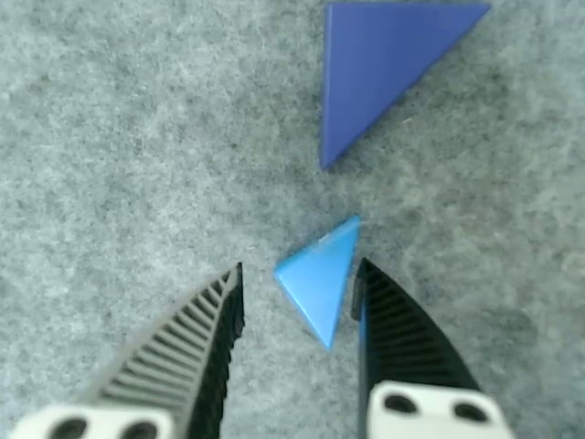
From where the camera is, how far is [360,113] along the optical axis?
0.419 feet

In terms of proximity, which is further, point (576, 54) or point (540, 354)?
point (540, 354)

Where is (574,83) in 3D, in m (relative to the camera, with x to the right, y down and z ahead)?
(0.093, -0.045, 0.135)

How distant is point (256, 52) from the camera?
0.13 m

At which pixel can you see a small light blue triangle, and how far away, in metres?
(320, 273), 0.139 metres

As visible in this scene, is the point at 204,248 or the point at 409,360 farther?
the point at 204,248

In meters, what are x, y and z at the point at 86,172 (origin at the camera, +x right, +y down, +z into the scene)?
(-0.069, -0.016, 0.140)

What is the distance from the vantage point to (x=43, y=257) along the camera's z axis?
0.15 m

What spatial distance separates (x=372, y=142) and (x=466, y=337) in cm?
8.0

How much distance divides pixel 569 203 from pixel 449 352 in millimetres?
86

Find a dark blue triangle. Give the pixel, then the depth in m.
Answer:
(378, 63), 0.124 m

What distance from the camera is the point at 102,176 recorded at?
0.14 m

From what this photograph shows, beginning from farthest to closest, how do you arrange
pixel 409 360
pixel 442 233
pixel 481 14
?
pixel 442 233, pixel 481 14, pixel 409 360

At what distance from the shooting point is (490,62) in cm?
13.4

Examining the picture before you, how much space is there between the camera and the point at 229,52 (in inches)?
5.25

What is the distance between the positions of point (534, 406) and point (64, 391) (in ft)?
0.59

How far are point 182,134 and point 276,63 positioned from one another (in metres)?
0.04

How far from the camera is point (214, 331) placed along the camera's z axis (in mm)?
94

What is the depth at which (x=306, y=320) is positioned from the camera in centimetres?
14.4
